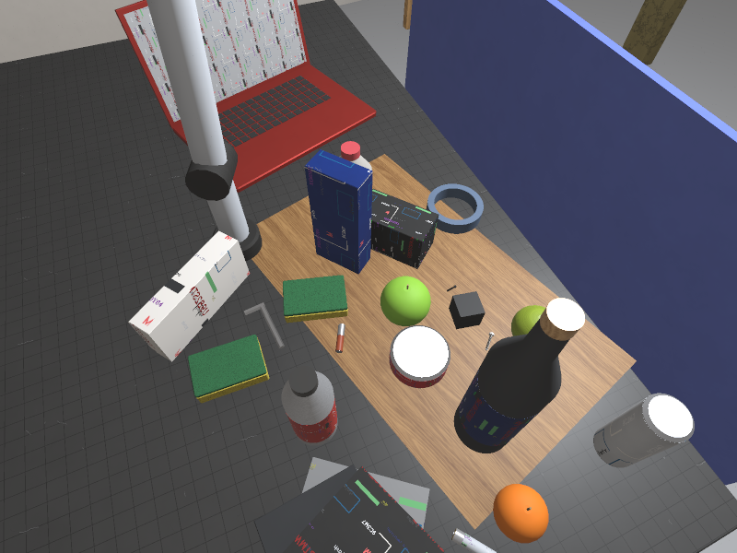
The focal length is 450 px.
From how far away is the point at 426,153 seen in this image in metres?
0.91

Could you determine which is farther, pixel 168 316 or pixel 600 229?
pixel 600 229

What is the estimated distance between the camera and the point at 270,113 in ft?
3.14

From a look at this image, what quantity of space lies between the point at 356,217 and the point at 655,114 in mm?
562

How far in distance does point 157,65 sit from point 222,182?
41.7 cm

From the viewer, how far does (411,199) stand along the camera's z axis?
2.753 feet

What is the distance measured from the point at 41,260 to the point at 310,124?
54.5cm

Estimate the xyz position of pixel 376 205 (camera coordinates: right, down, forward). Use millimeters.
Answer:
(13, -115, 730)

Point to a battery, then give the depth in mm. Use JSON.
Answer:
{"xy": [340, 338], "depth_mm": 666}

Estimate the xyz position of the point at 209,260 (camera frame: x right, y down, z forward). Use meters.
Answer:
(-0.228, -0.023, 0.647)

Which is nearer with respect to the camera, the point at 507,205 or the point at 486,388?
the point at 486,388

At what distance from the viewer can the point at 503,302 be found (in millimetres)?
716

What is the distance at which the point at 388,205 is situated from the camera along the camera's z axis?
729 mm

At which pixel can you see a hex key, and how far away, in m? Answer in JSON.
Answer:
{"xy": [268, 322], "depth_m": 0.683}

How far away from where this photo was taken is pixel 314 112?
96.1cm

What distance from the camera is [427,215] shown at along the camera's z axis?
0.72 m

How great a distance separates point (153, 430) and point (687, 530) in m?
0.68

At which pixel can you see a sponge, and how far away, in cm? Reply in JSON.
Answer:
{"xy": [227, 369], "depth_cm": 61.9}

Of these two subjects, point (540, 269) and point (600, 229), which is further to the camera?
point (600, 229)

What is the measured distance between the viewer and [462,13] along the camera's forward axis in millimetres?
1171
